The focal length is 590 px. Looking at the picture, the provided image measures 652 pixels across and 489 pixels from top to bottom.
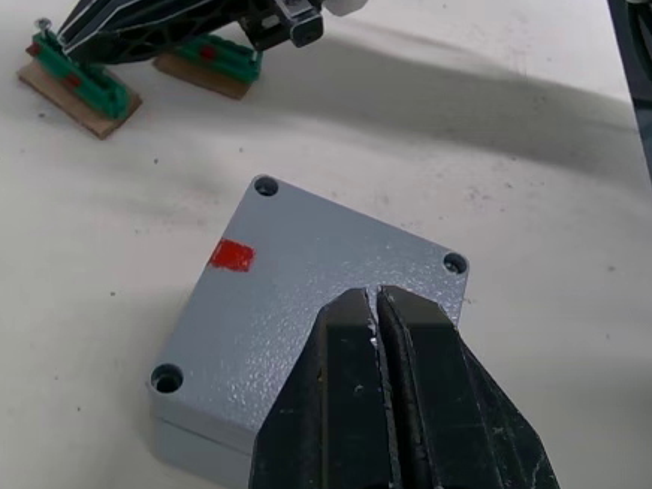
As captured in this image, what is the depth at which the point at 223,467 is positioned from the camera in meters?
0.16

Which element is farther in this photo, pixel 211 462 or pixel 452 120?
pixel 452 120

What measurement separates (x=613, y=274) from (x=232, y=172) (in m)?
0.18

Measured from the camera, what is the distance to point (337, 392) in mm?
66

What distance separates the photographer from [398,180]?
0.28 m

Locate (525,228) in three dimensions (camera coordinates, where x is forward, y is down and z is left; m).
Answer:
(0.277, -0.008, -0.093)

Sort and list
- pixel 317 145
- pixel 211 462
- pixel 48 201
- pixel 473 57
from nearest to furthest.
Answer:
pixel 211 462 < pixel 48 201 < pixel 317 145 < pixel 473 57

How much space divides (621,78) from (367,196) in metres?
0.22

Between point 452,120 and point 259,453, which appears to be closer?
point 259,453

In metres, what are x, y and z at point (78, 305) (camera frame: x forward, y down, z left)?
(0.201, 0.021, 0.085)

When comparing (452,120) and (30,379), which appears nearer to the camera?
(30,379)

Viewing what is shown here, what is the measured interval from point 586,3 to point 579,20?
1.12 inches

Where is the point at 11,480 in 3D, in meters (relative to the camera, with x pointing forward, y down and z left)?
(0.165, 0.068, 0.091)

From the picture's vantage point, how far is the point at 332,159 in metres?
0.27

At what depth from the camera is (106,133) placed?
0.811 ft

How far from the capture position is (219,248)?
162mm

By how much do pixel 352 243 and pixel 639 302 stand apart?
0.17 metres

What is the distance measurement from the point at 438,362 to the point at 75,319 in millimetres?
161

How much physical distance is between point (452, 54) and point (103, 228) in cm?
22.6

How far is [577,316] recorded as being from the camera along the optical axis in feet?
0.83

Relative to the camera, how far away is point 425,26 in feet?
1.17

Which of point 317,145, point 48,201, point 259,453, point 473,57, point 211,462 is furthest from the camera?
point 473,57

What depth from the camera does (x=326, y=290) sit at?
16.3 cm
